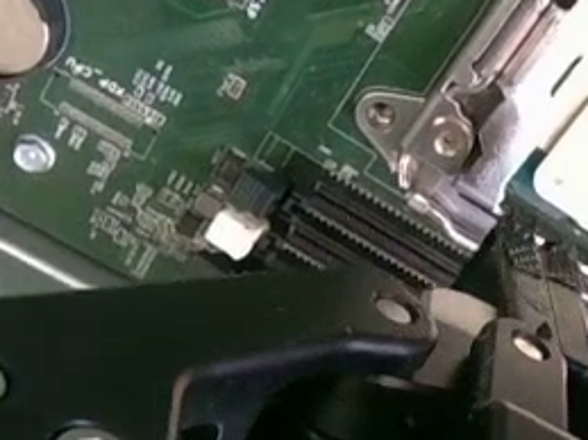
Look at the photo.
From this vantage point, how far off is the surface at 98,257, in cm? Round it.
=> I'd estimate 20 cm.
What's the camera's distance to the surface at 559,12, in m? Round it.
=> Roughly 0.15 m.
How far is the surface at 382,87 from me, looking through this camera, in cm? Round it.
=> About 17 cm.
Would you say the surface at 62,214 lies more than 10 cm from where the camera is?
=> yes
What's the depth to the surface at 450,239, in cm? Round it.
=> 18 cm, roughly.
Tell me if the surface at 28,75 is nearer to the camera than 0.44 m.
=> yes
